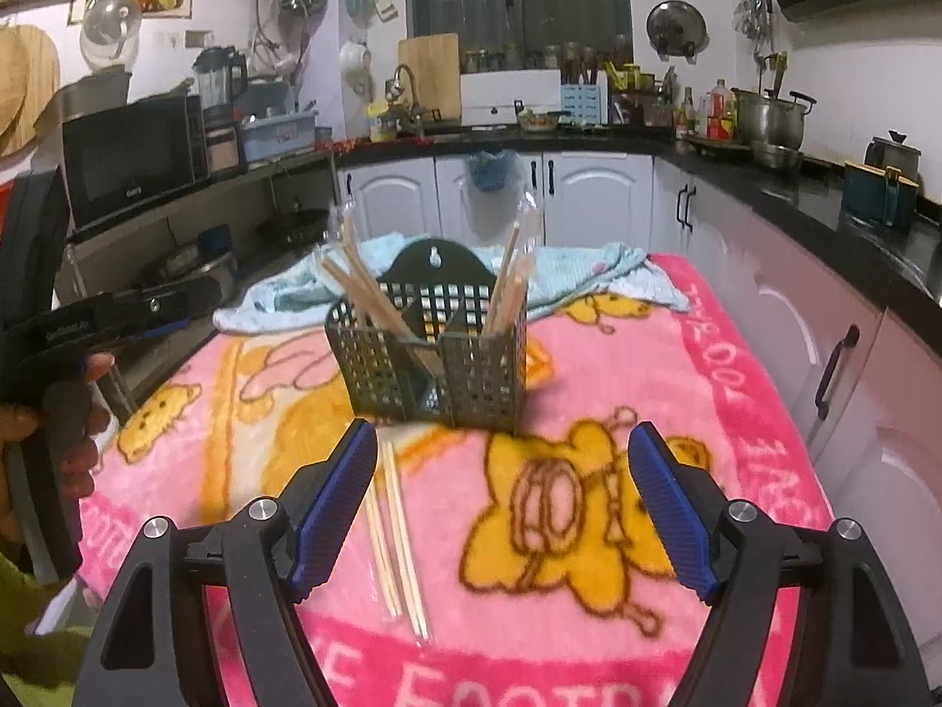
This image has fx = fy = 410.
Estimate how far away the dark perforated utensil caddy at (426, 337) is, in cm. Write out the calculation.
Real span ~ 17.2 cm
Opposite edges: (418, 420), (437, 239)
Apparent span = sqrt((437 - 418)**2 + (420 - 239)**2) = 182 px
Distance = focal length * real span / apparent span = 410 * 17.2 / 182 = 38.7 cm
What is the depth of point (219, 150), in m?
0.898
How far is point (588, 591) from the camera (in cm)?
22.5
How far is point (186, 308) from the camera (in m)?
0.146
